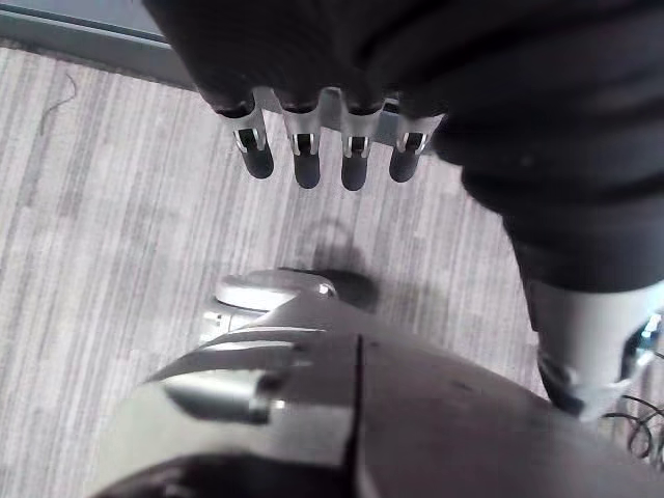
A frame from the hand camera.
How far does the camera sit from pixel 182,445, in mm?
79 mm.
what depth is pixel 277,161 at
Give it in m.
0.594 m.
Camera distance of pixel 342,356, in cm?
12.6 cm.
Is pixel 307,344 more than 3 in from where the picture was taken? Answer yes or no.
Yes.
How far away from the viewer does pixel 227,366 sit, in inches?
4.3 in.
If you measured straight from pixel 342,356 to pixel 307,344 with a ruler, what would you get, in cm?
1.7 cm.
